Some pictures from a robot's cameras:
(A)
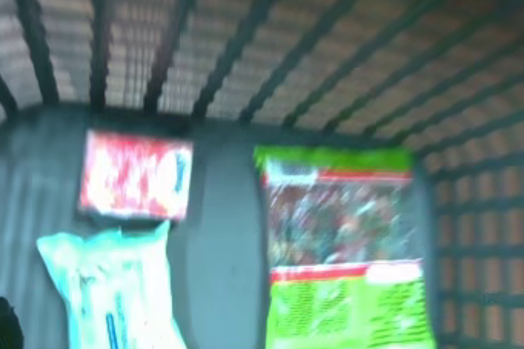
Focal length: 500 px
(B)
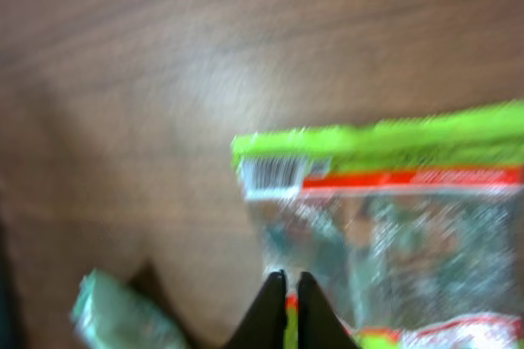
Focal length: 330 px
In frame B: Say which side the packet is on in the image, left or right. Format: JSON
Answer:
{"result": "right"}
